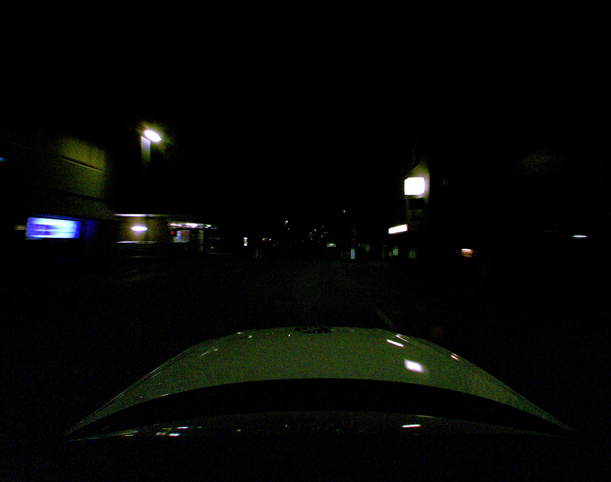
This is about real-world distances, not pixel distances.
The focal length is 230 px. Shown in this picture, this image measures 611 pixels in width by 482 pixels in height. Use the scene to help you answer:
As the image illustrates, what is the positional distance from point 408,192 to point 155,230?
20501 mm

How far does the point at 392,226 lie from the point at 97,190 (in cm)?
1670

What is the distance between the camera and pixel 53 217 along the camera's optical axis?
823 centimetres

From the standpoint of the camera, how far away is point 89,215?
866 cm

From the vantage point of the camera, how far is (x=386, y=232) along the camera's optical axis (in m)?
18.6

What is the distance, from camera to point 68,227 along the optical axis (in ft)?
28.9

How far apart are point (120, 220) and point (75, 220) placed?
54.5 inches

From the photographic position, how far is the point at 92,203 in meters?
9.32

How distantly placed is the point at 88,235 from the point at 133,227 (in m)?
11.6

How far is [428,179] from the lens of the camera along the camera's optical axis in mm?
11133

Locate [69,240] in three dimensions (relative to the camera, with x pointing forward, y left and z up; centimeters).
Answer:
(1008, 1061, -4)

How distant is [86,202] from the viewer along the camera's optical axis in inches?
356

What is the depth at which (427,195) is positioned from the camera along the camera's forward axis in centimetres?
1115

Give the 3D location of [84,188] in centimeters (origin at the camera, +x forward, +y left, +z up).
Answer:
(911, 898, 203)

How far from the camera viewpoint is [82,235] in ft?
33.0

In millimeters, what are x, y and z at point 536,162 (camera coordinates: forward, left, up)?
(4856, -4809, 1608)

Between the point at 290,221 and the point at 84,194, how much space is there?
35.2m

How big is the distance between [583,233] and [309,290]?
20.9 ft
